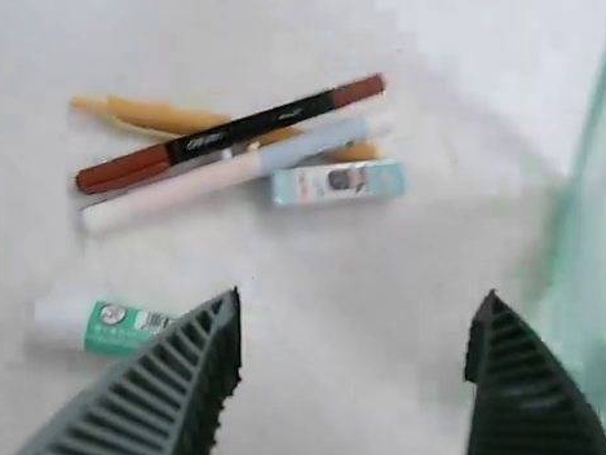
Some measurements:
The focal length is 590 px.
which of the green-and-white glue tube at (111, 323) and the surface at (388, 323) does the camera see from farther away Between the green-and-white glue tube at (111, 323) and the surface at (388, 323), the more distant from the lens is the surface at (388, 323).
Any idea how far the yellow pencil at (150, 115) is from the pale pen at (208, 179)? The yellow pencil at (150, 115) and the pale pen at (208, 179) sit about 1.4 inches from each other.
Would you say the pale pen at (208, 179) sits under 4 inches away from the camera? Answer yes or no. No
